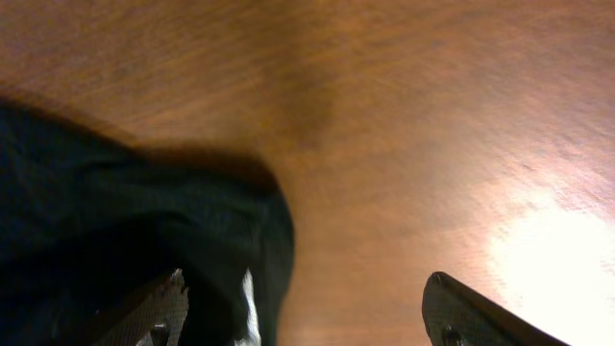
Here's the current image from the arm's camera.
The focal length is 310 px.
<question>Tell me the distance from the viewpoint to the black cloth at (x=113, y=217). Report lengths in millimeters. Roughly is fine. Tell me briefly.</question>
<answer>It's 176 mm away.</answer>
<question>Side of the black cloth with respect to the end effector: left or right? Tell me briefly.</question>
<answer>From what I can see, left.</answer>
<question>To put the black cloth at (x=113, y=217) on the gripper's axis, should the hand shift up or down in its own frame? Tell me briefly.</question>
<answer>Move the gripper down.</answer>
